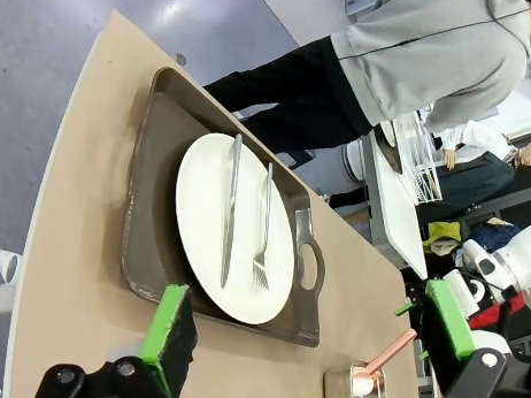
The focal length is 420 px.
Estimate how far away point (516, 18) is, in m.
1.072
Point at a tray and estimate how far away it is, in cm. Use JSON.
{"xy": [179, 113], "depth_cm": 52.4}
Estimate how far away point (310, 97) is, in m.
1.334
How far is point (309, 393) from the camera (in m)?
0.597
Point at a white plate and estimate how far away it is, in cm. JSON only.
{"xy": [202, 183], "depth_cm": 50.1}
